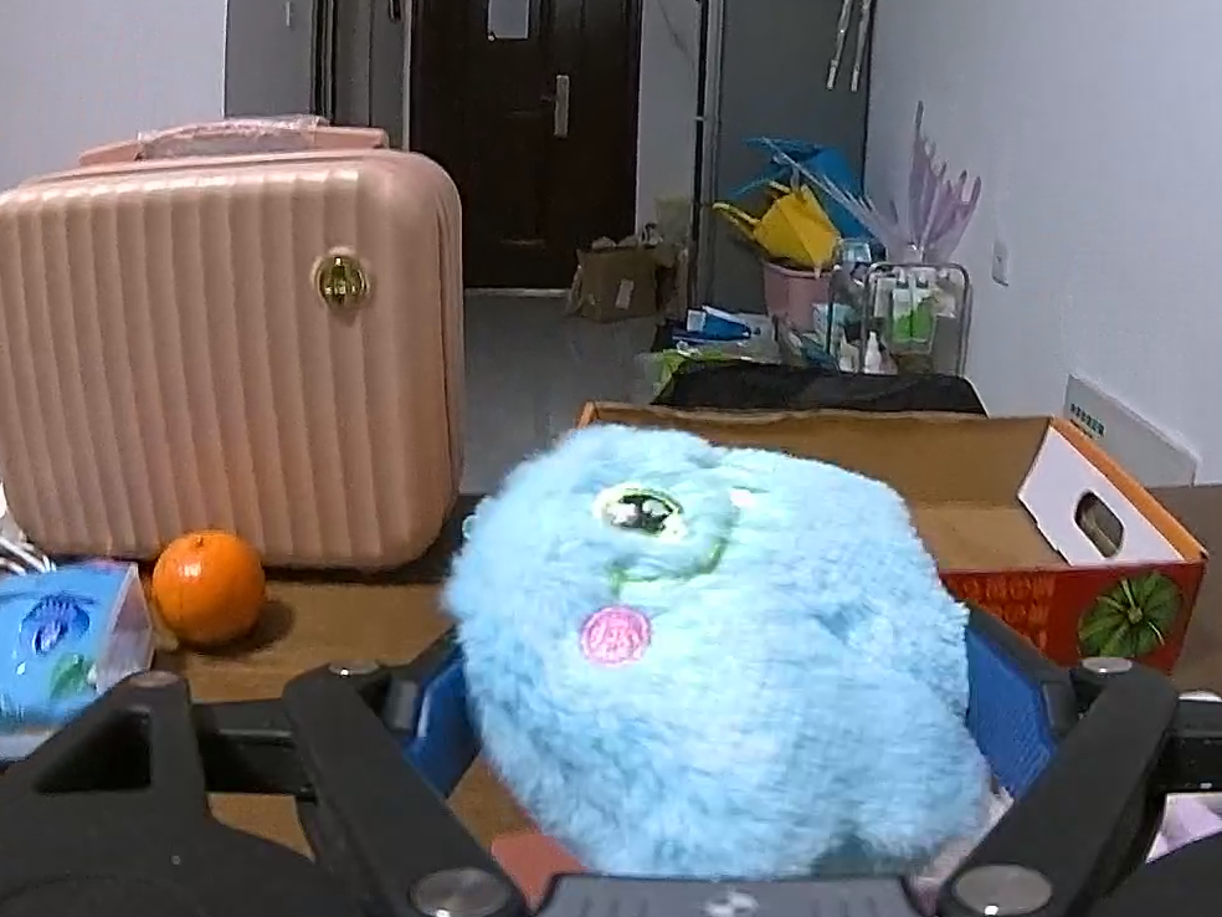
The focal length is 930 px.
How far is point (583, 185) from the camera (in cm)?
468.9
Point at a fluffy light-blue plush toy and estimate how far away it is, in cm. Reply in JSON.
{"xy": [715, 654], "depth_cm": 11.0}
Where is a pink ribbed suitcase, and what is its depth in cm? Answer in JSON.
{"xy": [212, 334], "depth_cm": 44.0}
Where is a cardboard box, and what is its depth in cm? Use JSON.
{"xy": [1040, 531], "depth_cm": 61.3}
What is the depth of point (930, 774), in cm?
11.0
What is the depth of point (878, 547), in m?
0.133
